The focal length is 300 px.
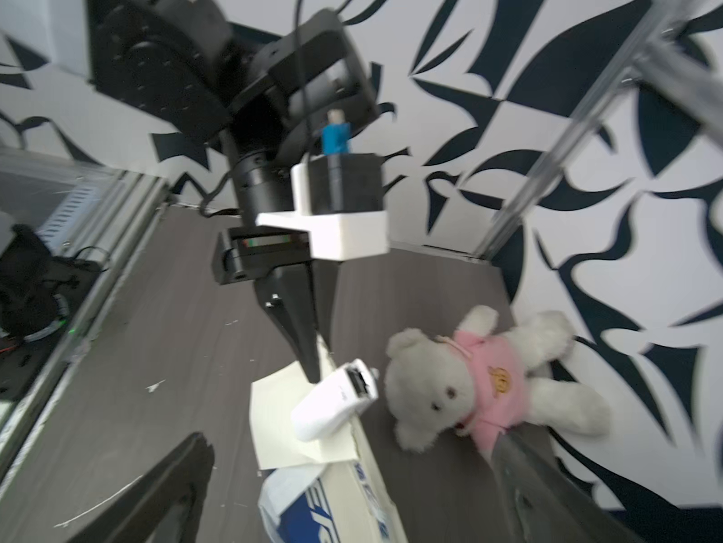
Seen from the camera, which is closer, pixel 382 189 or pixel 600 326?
pixel 382 189

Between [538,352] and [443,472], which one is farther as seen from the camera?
[538,352]

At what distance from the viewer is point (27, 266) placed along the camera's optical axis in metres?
0.340

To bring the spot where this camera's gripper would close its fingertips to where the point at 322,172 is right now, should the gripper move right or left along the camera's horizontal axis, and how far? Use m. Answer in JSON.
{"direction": "left", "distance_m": 0.018}

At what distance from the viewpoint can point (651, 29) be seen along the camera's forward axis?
16.29 inches

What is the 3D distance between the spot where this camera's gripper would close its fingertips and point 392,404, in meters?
0.348

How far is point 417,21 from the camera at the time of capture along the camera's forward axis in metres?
0.425

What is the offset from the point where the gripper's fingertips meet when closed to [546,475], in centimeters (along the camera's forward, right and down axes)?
(-1.7, 4.7, -0.2)

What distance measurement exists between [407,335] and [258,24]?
0.461m

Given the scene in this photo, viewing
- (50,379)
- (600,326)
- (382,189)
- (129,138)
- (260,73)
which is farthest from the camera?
(129,138)

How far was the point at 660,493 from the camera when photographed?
355mm

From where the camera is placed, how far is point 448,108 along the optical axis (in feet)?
1.689

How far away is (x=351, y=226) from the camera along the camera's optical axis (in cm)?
13.4

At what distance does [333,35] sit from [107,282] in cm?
49.9

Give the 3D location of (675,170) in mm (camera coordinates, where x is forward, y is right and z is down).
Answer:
(389, 401, -120)

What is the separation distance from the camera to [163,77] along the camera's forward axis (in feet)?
0.587

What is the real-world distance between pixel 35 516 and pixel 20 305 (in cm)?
21.3

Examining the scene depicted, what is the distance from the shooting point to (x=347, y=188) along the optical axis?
13.1 centimetres

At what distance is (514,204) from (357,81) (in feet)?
1.817

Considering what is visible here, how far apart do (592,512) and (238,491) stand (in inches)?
16.08

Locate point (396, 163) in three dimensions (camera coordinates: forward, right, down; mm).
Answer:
(592, 67, -195)

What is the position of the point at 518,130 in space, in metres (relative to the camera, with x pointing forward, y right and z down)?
(0.542, 0.279, -0.234)

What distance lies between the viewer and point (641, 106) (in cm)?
44.1

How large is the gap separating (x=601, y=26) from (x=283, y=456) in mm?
632

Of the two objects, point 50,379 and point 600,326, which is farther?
point 600,326

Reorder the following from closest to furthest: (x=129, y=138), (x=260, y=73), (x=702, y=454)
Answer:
(x=260, y=73)
(x=702, y=454)
(x=129, y=138)

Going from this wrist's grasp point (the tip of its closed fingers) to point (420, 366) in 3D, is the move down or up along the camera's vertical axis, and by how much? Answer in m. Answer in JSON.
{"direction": "down", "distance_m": 0.067}
